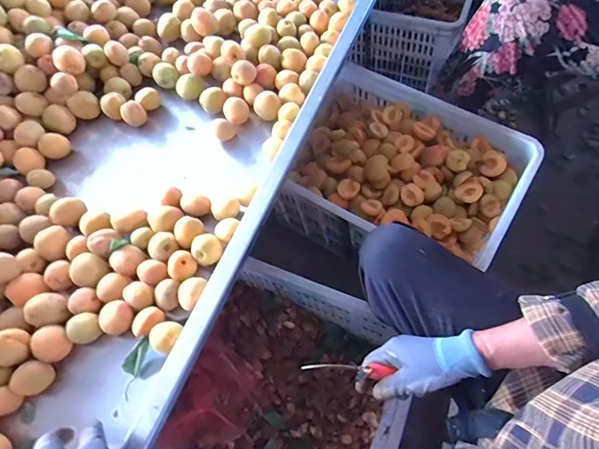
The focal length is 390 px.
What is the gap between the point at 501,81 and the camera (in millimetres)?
825

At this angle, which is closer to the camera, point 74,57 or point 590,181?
point 74,57

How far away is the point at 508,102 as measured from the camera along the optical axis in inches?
45.60

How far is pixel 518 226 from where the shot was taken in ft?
3.183

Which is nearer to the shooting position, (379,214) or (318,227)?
(379,214)

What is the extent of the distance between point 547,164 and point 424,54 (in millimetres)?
496

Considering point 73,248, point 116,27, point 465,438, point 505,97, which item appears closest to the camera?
point 465,438

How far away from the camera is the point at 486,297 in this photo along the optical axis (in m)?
0.475

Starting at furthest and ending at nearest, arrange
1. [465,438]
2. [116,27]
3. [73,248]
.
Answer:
[116,27], [73,248], [465,438]

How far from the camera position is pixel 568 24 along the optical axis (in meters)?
0.701

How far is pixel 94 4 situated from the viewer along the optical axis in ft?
2.611

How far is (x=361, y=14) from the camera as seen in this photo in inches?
28.10

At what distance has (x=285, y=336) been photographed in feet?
2.750

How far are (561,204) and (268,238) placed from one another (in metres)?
0.824

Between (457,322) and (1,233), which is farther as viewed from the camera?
(1,233)

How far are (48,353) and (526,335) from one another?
0.584 meters

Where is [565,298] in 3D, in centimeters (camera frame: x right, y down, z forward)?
(30.2, 8.4, 41.5)

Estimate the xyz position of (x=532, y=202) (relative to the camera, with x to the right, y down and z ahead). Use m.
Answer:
(0.651, -0.063, 1.031)

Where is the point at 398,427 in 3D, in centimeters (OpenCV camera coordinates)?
(15.7, 32.1, 60.4)

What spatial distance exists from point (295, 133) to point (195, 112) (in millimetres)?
245

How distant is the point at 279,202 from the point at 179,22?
422 mm

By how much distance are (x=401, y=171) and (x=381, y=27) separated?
474 mm

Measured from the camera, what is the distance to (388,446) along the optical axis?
59.4 centimetres
